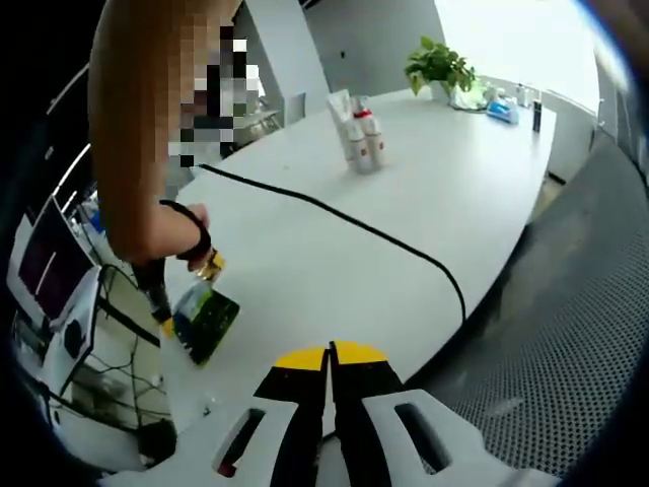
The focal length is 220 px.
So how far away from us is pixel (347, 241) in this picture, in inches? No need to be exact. about 13 in
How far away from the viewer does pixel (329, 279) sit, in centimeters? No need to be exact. about 28 cm
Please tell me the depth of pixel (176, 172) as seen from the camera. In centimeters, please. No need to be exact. about 92 cm
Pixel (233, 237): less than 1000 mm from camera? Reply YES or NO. YES
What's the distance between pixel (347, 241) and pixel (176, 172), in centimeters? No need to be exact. about 111 cm
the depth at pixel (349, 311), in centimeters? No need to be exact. about 24 cm
